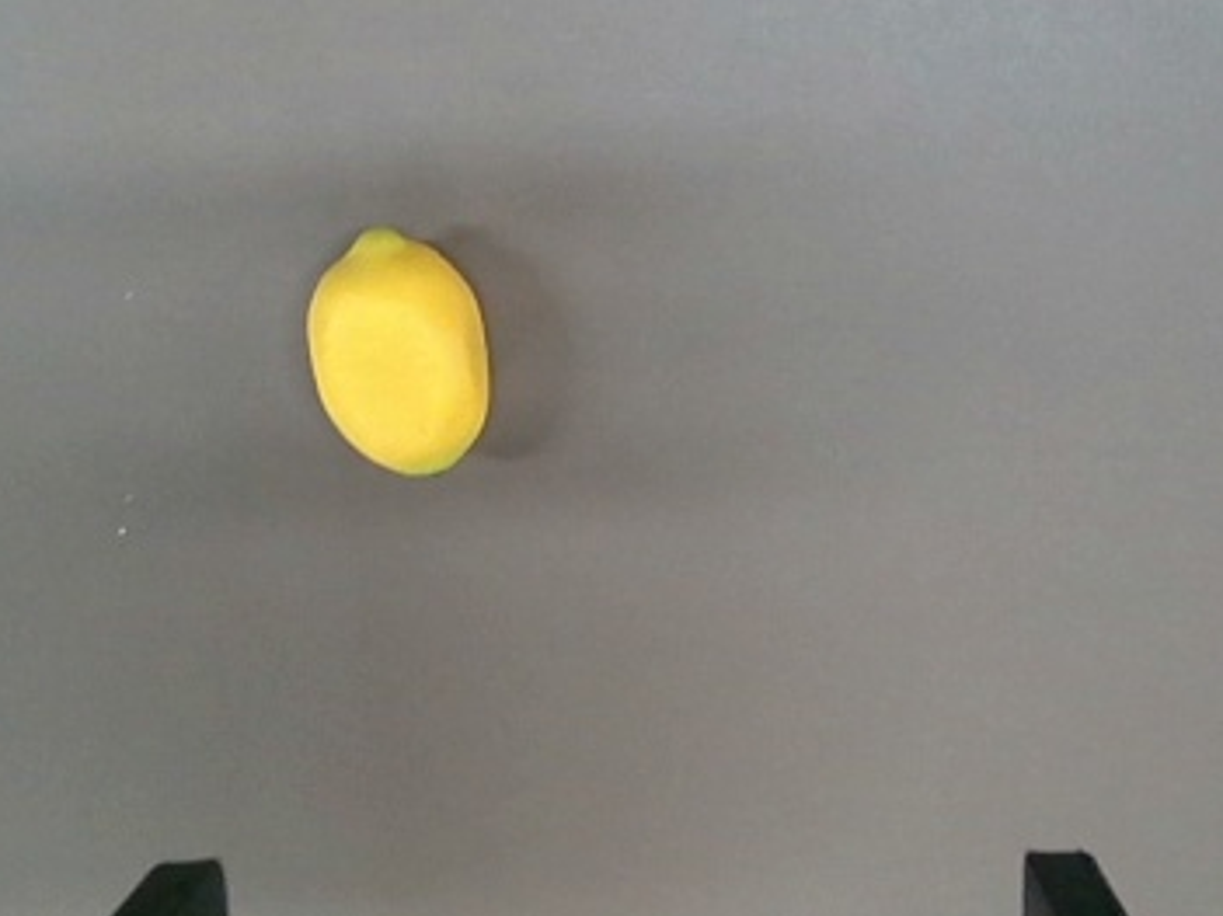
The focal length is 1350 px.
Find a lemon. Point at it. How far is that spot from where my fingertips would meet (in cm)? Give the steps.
Where the fingertips would meet: at (627, 879), depth: about 16.4 cm
Lemon: at (395, 322), depth: about 46.9 cm
Ahead = object depth - fingertip depth = 46.9 - 16.4 = 30.5 cm
Right of the fingertips: about -10.1 cm
Down from the fingertips: about -8.3 cm
Distance = sqrt(ahead^2 + right^2 + down^2) = sqrt(30.5^2 + (-10.1)^2 + (-8.3)^2) = 33.2 cm
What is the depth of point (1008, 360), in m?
0.520
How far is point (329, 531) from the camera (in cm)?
54.3
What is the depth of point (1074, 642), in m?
0.549
